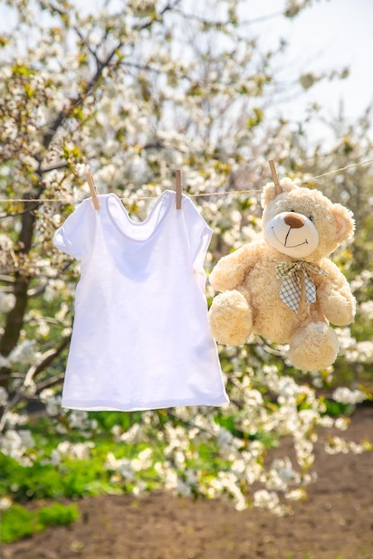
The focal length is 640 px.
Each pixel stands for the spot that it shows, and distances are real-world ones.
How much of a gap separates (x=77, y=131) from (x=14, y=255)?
88 cm

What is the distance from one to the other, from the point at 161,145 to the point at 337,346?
2770 millimetres

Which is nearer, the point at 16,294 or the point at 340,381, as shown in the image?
the point at 16,294

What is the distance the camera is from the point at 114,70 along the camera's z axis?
3.51 metres

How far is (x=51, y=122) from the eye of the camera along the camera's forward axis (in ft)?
12.1

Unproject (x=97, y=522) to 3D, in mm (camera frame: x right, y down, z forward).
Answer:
(-728, 1986, 5222)

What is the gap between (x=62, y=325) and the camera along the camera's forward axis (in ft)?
13.0

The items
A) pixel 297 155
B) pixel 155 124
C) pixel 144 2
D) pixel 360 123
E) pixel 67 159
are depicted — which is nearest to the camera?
pixel 67 159

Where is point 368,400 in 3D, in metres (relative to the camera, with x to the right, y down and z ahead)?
(2.51, 1.67, 8.85)

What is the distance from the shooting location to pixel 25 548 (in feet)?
15.5

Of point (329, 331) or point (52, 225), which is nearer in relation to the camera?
point (329, 331)

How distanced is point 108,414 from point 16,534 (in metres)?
2.67

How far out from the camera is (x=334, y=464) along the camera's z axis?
663 centimetres

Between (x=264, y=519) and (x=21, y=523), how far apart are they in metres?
2.00

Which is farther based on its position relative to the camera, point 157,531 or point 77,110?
point 157,531

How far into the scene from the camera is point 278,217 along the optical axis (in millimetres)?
1924

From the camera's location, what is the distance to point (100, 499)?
567 cm

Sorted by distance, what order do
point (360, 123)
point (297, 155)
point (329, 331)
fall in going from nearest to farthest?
1. point (329, 331)
2. point (297, 155)
3. point (360, 123)

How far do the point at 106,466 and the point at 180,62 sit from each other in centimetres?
284

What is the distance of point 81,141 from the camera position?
3.19 meters

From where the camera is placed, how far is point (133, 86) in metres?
4.18

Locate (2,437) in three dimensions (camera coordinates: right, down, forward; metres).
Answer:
(-1.08, 0.93, 3.75)

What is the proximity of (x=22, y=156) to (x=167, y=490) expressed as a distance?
12.3 ft
